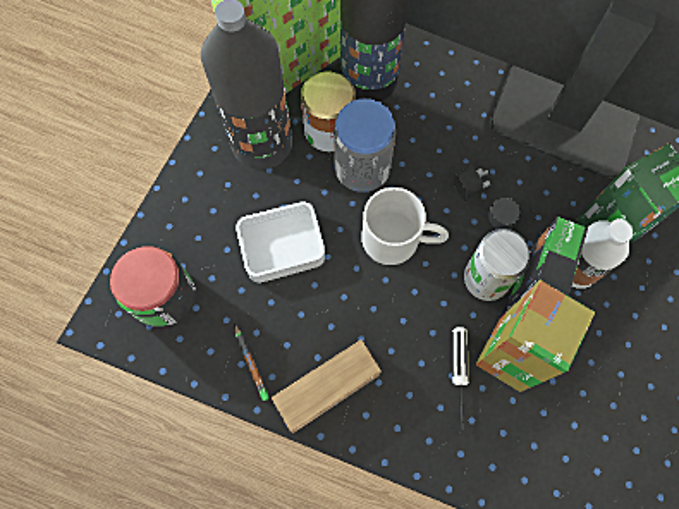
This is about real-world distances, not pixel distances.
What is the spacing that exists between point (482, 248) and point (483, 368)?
0.572 feet

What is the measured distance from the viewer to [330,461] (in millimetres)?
1771

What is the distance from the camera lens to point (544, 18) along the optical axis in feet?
2.76

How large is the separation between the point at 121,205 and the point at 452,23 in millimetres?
1301

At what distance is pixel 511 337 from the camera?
0.71 meters

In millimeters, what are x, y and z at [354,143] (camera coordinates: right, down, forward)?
(20, -140, 850)

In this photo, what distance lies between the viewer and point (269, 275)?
0.93 metres

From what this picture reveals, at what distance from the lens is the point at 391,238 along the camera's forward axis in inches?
37.68

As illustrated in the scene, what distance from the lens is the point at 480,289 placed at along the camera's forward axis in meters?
0.89

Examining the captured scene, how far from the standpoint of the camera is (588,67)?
85.3 cm

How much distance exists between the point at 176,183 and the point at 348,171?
249 millimetres

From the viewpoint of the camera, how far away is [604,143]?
3.254 ft

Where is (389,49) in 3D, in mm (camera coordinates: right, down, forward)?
(66, -278, 893)

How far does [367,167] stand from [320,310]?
202mm

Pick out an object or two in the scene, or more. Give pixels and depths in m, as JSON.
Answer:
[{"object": "box", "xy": [552, 258], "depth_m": 0.772}, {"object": "tray", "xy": [281, 241], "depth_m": 0.958}]
